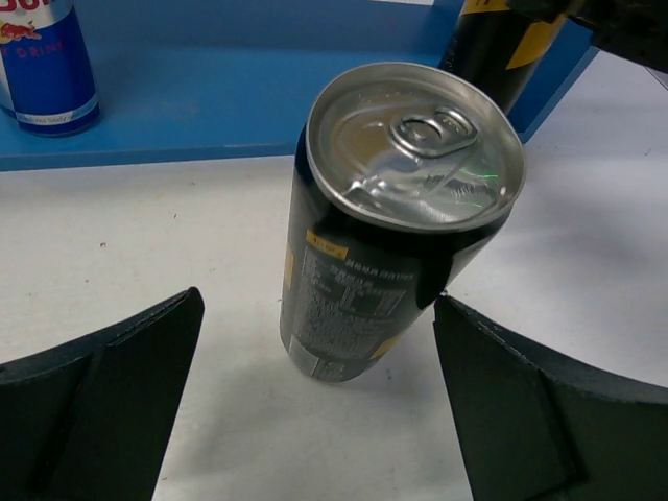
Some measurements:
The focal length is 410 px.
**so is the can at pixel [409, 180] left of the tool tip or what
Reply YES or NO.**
NO

